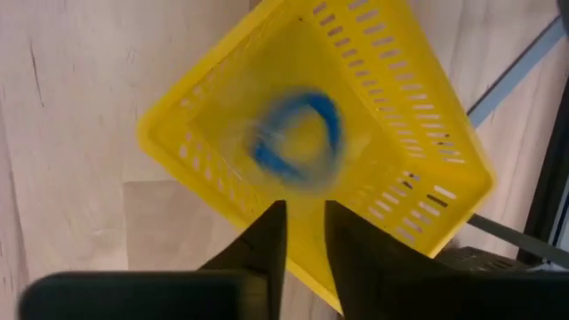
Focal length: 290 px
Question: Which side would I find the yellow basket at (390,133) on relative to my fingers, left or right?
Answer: right

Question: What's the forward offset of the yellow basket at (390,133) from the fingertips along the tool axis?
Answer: 8.9 cm

